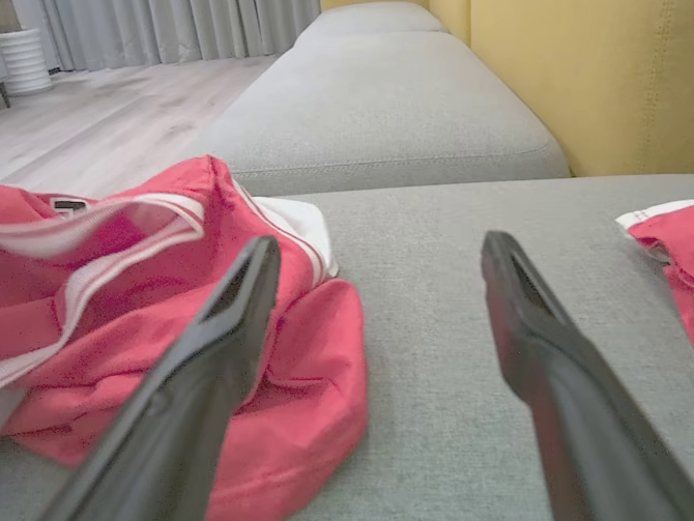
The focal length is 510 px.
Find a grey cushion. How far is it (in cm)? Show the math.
Position in the image: (375, 112)
Edge pixels: (214, 122), (521, 102)
Apparent size = sqrt((521 - 214)^2 + (122 - 102)^2) = 308 px
Physical size ≈ 49.6 cm
Distance from the camera = focal length * physical size / apparent size = 510 * 49.6 / 308 = 82.1 cm
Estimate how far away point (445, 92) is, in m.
0.847
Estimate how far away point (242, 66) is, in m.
3.306
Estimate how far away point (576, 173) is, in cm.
74.3
